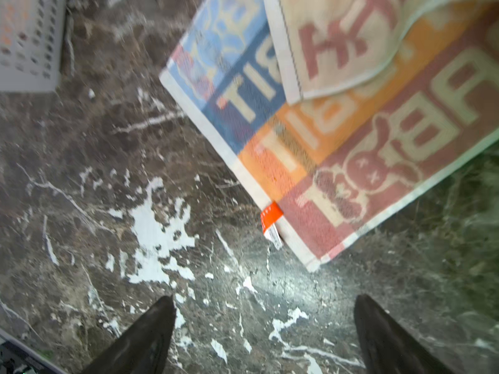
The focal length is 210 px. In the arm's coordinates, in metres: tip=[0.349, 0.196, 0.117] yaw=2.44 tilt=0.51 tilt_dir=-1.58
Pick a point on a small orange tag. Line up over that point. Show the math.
Small orange tag: at (271, 213)
Spot straight below the gripper: (299, 234)
Error right in the picture ~ -0.025 m
Error up in the picture ~ 0.018 m
Picture right, in the arm's axes = (cos(yaw), sin(yaw)) = (cos(2.44), sin(2.44)) = (-0.764, 0.645)
Picture up, in the arm's axes = (-sin(yaw), cos(yaw)) = (-0.645, -0.764)
Move = error right * picture right + error up * picture up = -0.025 * (-0.764, 0.645) + 0.018 * (-0.645, -0.764) = (0.007, -0.030) m
Target = tip + move = (0.349, 0.196) + (0.007, -0.030) = (0.356, 0.166) m
Length of the move = sqrt(0.007**2 + (-0.030)**2) = 0.031 m
Already lined up (within 0.02 m)? 0.031 >= 0.02, so no
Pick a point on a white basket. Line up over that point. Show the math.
White basket: at (13, 30)
Spot straight below the gripper: (299, 234)
Error right in the picture ~ -0.300 m
Error up in the picture ~ 0.198 m
Picture right, in the arm's axes = (cos(yaw), sin(yaw)) = (cos(2.44), sin(2.44)) = (-0.764, 0.645)
Picture up, in the arm's axes = (-sin(yaw), cos(yaw)) = (-0.645, -0.764)
Move = error right * picture right + error up * picture up = -0.300 * (-0.764, 0.645) + 0.198 * (-0.645, -0.764) = (0.101, -0.345) m
Target = tip + move = (0.349, 0.196) + (0.101, -0.345) = (0.450, -0.149) m
Length of the move = sqrt(0.101**2 + (-0.345)**2) = 0.359 m
Already lined up (within 0.02 m)? 0.359 >= 0.02, so no
